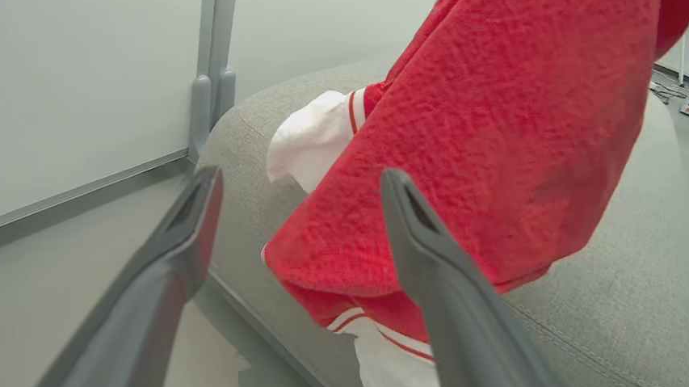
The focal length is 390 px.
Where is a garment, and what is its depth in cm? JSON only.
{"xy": [503, 108], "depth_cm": 20.7}
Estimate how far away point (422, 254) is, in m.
0.077
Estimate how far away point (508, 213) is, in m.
0.218
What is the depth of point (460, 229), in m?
0.225
